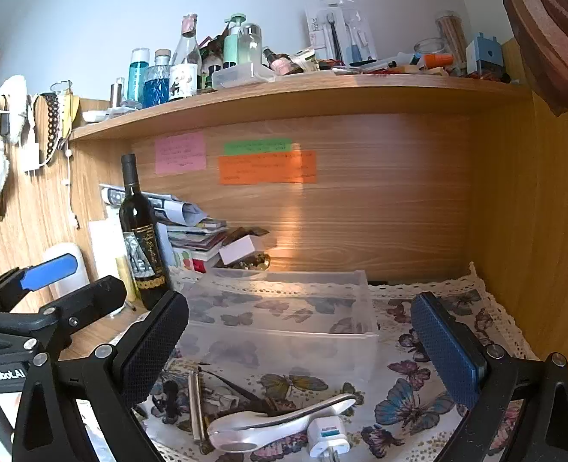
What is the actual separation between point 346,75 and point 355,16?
25.3 centimetres

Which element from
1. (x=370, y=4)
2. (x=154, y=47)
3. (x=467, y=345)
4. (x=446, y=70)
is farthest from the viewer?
(x=154, y=47)

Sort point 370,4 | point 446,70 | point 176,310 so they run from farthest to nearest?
1. point 370,4
2. point 446,70
3. point 176,310

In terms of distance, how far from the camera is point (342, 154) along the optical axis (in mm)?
470

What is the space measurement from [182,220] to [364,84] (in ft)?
1.238

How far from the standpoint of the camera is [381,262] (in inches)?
20.08

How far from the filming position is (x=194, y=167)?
1.797ft

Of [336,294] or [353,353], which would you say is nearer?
[353,353]

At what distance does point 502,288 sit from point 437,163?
0.257 m

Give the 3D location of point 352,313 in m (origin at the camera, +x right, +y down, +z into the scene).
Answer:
(0.109, 0.135, 0.406)

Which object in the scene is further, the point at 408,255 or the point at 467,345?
the point at 408,255

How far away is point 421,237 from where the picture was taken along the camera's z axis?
0.474 m

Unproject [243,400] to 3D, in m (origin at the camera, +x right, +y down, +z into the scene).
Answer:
(-0.048, 0.189, 0.250)

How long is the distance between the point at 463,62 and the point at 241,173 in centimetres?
46.9

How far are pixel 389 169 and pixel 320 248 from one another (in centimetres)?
20.9

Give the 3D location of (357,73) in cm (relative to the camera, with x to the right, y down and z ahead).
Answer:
(7.9, -17.3, 24.6)

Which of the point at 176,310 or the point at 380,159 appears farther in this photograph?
the point at 380,159

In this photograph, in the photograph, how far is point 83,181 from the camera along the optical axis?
1.430 feet

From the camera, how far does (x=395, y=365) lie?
278 mm

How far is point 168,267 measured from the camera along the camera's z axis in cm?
47.4

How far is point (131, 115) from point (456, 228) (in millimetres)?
607

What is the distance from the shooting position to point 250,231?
20.26 inches

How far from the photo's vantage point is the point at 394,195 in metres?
0.467
